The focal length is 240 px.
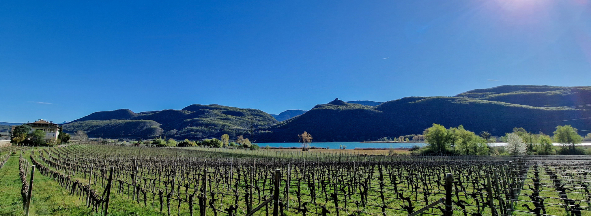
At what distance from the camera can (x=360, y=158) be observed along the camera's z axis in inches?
1641

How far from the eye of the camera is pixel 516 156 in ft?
104

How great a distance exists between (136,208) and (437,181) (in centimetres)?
1336

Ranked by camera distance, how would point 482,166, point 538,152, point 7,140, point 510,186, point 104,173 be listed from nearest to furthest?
point 510,186
point 104,173
point 482,166
point 538,152
point 7,140

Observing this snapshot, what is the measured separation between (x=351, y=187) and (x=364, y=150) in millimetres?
59891

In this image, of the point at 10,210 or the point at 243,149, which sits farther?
the point at 243,149

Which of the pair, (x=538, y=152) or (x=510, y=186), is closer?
(x=510, y=186)

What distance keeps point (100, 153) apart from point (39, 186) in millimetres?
37405

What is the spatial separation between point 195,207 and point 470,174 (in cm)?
1593

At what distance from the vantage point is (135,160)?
31766 mm

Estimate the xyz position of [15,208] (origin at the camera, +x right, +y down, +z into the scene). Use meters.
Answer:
(-10.26, 3.66, 8.91)

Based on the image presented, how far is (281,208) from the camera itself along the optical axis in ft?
20.0

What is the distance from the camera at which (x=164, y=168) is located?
2317 centimetres

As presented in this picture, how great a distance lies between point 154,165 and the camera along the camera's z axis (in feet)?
89.6

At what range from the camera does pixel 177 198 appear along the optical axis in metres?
10.8

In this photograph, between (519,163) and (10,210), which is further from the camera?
(519,163)

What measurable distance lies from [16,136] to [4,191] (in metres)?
64.1

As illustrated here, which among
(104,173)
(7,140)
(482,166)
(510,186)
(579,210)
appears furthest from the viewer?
(7,140)

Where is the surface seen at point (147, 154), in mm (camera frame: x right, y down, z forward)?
(-26564, 8397, 43625)

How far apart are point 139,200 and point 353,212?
938 centimetres

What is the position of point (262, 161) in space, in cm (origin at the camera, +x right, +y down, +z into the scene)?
(-454, 729, 3334)

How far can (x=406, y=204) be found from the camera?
10.7m

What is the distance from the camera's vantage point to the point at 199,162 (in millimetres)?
31109
